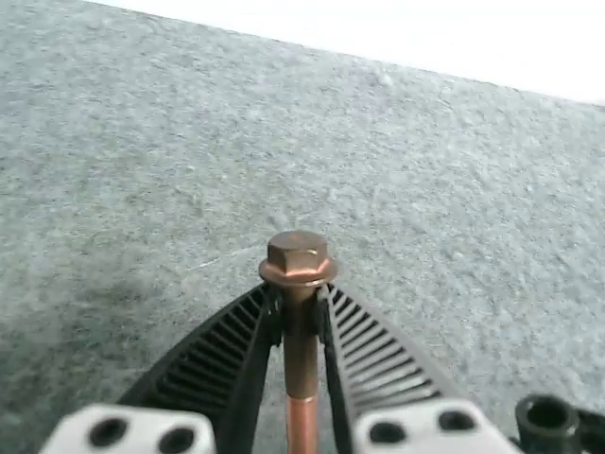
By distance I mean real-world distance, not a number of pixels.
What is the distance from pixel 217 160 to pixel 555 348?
0.227 meters

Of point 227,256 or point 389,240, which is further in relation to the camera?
point 389,240

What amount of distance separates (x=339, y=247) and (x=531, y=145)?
0.898 ft

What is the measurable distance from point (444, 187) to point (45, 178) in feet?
0.850

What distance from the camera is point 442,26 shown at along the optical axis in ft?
1.283

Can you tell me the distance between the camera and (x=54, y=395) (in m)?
0.155

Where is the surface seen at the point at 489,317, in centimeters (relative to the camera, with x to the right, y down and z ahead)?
(10.7, 5.2, 24.5)

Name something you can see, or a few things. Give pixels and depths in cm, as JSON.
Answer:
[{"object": "copper bolt", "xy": [300, 260], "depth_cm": 11.3}]

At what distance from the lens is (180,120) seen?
0.926 feet

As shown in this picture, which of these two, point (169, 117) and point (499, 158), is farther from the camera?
point (499, 158)

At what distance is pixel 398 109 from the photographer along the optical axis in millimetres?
382

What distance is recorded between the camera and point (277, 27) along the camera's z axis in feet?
1.237

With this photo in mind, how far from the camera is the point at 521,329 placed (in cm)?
24.5

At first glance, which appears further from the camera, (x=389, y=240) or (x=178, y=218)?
(x=389, y=240)

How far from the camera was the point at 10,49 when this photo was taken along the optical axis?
0.282 metres

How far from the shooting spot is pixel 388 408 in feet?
0.267

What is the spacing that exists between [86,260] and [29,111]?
116mm

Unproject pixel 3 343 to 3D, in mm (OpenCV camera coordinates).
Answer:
(-113, 44, 161)
